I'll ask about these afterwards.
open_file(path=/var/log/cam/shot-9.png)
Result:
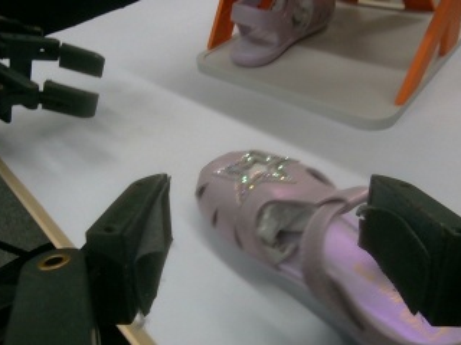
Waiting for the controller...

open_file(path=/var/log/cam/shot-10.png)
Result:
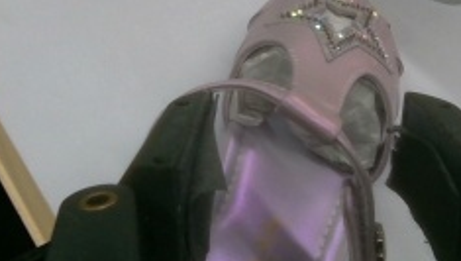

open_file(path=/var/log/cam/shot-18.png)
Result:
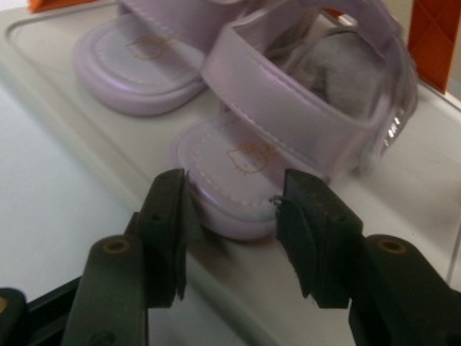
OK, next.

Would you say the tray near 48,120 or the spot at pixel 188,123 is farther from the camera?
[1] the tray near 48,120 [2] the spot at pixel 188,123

2

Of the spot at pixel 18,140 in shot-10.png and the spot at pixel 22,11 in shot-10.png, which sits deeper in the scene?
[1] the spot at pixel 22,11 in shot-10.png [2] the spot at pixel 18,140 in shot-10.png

1

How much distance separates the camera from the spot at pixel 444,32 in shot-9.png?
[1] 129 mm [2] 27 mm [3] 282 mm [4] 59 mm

3

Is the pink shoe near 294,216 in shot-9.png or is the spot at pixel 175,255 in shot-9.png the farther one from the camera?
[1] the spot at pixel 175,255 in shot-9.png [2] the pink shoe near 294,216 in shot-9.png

1

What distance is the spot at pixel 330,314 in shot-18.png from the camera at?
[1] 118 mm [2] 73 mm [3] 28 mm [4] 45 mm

1

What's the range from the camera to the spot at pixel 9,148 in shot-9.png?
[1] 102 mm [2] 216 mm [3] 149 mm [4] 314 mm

4

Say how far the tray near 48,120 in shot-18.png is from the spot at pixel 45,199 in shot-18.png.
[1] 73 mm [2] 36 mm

2

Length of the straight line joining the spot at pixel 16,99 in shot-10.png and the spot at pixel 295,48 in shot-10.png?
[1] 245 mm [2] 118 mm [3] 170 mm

2

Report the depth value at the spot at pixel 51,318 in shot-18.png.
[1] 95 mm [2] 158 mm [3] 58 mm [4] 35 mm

3

